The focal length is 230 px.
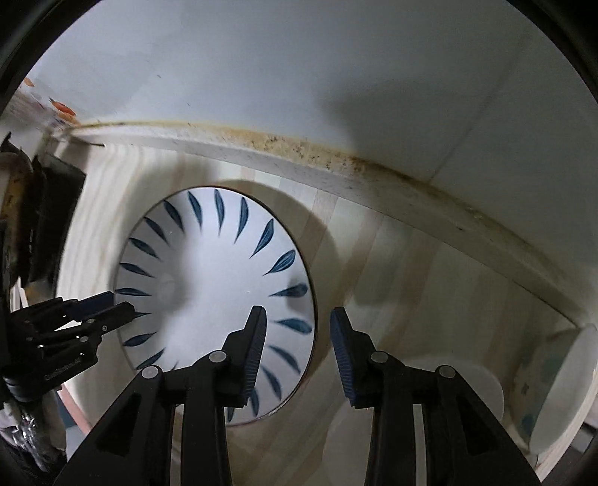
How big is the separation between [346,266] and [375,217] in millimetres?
42

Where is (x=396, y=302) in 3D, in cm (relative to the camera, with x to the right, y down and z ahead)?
(7.0, 3.5, 15.0)

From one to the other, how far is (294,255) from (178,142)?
146mm

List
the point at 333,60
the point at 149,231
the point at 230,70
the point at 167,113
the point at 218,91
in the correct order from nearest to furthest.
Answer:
the point at 333,60, the point at 230,70, the point at 218,91, the point at 167,113, the point at 149,231

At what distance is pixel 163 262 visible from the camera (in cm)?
18.3

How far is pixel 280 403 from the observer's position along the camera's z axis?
146 millimetres

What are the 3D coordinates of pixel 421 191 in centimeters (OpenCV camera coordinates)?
(7.4, -3.6, 11.9)

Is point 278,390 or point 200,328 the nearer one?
point 278,390

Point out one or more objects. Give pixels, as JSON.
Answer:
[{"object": "white bowl", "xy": [561, 381]}]

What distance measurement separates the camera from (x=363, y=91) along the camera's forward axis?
0.074m

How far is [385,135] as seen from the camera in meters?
0.097

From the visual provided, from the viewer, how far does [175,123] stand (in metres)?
0.157

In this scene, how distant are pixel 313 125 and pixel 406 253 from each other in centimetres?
10.6

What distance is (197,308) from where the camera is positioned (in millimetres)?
174

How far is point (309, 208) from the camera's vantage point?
16.7 cm

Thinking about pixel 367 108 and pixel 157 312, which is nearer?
pixel 367 108

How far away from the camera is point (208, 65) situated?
0.264ft

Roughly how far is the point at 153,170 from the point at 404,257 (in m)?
0.255
